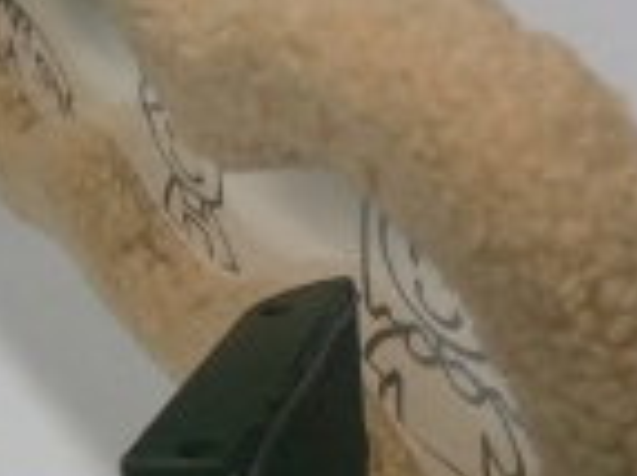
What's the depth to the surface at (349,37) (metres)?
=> 0.127 m
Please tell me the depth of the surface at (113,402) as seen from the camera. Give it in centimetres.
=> 26.3 cm
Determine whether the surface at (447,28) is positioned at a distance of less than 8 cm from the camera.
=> no
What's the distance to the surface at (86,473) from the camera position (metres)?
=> 0.251 m
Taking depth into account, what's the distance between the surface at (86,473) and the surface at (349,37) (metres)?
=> 0.160 m
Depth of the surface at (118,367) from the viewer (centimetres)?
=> 27.0 cm
